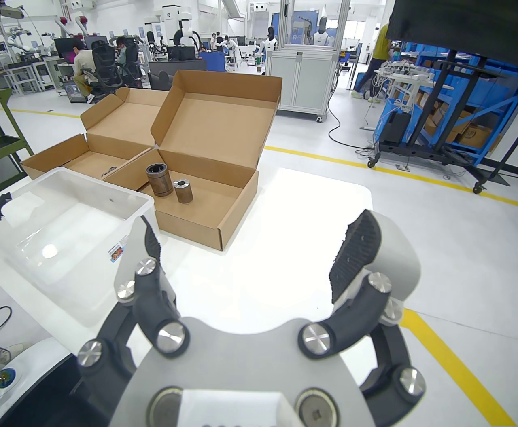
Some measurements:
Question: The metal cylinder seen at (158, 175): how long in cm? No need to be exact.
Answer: 8 cm

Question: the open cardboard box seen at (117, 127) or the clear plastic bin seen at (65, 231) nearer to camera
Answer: The clear plastic bin

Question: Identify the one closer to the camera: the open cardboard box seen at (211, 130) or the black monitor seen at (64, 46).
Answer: The open cardboard box

